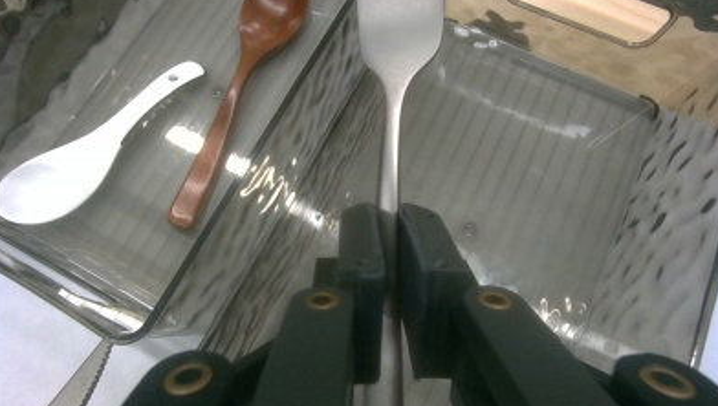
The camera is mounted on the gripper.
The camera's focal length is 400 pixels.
**Distance of the brown spoon at (229, 99) from camera < 5 inches?
A. No
B. Yes**
A. No

**Measure the straight-line distance from the brown spoon at (229, 99) to the white spoon at (81, 172).
A. 2.6 inches
B. 1.3 inches
C. 1.8 inches
D. 3.6 inches**
D. 3.6 inches

**How much distance lies between the spot at (83, 77) and the spot at (303, 145), point to point?
A. 6.9 inches
B. 38.7 inches
C. 21.8 inches
D. 12.3 inches**
A. 6.9 inches

